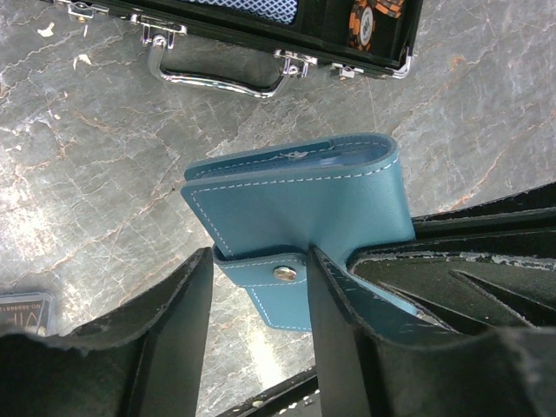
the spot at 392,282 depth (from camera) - 15 centimeters
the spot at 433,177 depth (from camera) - 40 centimeters
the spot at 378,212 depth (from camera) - 13 centimeters
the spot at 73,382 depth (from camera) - 4 centimeters
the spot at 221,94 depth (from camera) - 28 centimeters
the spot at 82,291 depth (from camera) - 28 centimeters
